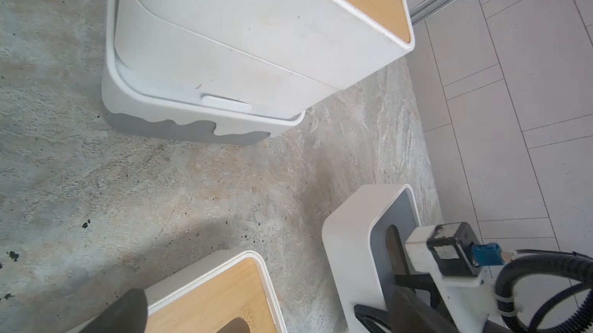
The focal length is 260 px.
From the fingertips, the distance to the grey box at x=351, y=240 comes to 0.209 m.
For the fingertips to be even with the wavy-base box at x=188, y=125, the arm must advance 0.158 m.
The wavy-base box at x=188, y=125 is positioned to the gripper's left.
